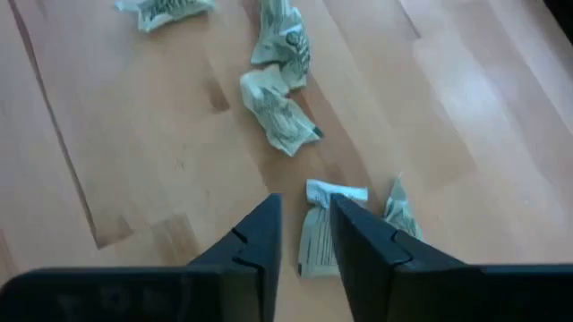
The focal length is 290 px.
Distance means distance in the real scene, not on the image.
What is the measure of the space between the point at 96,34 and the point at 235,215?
0.417 ft

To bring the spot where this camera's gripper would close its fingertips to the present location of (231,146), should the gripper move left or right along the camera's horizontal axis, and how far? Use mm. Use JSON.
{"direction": "left", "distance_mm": 39}

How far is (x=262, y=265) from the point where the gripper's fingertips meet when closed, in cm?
4.7

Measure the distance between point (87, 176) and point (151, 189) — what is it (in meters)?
0.032

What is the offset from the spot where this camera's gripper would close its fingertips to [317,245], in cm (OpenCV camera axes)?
(0.6, 2.5, 4.0)

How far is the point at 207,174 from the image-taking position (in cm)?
15.5

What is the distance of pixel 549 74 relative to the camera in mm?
214

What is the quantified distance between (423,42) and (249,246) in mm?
198

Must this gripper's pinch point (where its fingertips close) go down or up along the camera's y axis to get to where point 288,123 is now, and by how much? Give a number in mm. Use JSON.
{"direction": "up", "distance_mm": 38}

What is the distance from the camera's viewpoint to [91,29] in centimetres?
16.2

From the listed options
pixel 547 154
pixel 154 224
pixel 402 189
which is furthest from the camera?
pixel 547 154

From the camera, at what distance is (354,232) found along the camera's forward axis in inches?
3.07

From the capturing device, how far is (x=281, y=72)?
6.56 inches

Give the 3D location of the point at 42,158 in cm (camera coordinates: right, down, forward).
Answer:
(-11.9, -0.1, 14.2)

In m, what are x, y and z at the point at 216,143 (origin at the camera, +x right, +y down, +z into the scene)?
(-0.037, -0.009, 0.159)

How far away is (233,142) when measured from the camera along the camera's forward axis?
6.35 inches

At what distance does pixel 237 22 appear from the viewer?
0.179 m

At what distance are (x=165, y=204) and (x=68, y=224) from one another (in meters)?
0.044

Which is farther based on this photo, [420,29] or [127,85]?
[420,29]

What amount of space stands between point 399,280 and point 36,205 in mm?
162

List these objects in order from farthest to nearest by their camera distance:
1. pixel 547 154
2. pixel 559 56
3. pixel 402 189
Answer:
1. pixel 559 56
2. pixel 547 154
3. pixel 402 189

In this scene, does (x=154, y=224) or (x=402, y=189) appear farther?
(x=402, y=189)

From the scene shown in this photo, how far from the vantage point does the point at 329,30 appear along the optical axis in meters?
0.190

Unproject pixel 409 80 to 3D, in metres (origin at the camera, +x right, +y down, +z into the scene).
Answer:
(0.082, -0.052, 0.191)

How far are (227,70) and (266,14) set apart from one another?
4.2 centimetres

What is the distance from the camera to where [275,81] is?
16.1cm
